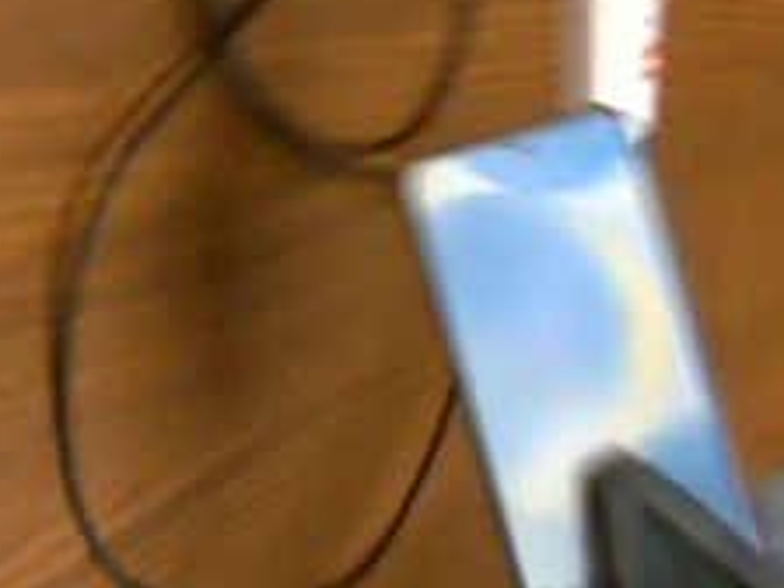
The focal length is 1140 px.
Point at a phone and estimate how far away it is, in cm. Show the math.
Location: (537, 211)
Edges: (469, 414), (701, 346)
Span in pixels = √((701 − 469)² + (414 − 346)²) = 242 px
Actual span ≈ 7.5 cm
Depth = focal length × actual span / span in pixels = 1140 × 7.5 / 242 = 35.3 cm
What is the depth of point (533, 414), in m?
0.348
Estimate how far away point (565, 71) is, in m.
0.612
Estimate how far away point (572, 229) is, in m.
0.345
